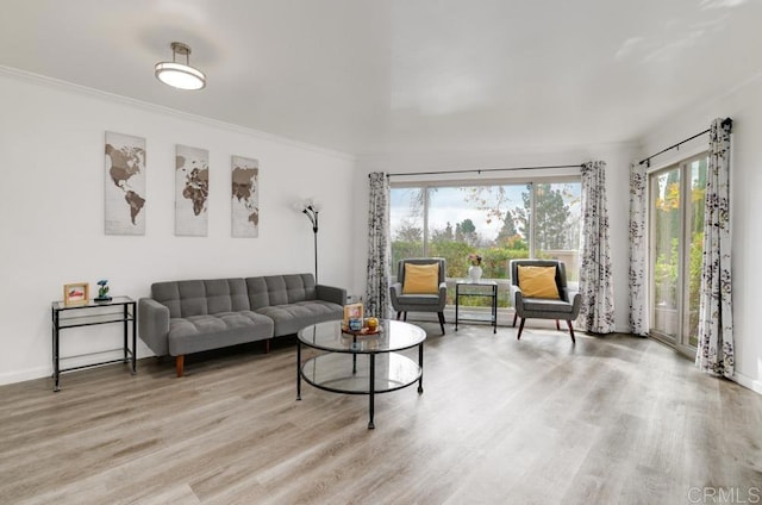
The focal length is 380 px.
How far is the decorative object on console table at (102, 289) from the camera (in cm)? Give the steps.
Endpoints: (102, 279), (102, 302)
True size ≈ 20.4 cm
Size in pixels = 302 - 279 = 23 px
Distance = focal length × true size / size in pixels = 380 × 20.4 / 23 = 337.0 cm
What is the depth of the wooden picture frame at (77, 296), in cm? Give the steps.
Endpoints: (63, 294), (89, 294)
True size ≈ 22.1 cm
Size in pixels = 89 - 63 = 26 px
Distance = focal length × true size / size in pixels = 380 × 22.1 / 26 = 323.0 cm
